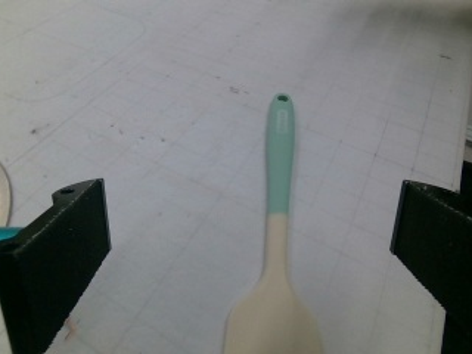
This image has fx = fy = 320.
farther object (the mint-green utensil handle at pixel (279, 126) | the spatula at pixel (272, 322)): mint-green utensil handle
